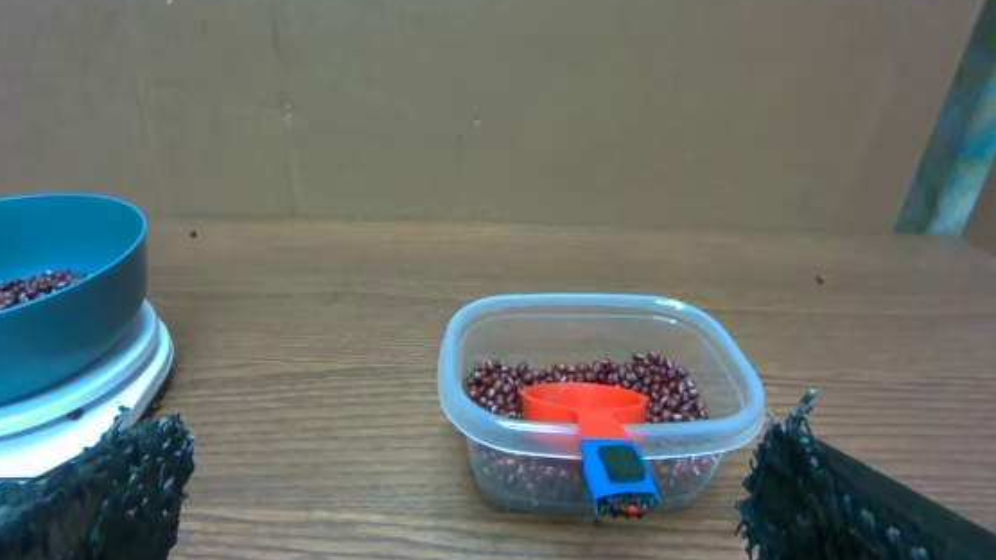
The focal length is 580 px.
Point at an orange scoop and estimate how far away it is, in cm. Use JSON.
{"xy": [550, 402], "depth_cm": 28.7}
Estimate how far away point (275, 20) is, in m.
0.541
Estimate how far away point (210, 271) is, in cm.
51.7
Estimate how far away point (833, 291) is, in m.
0.514
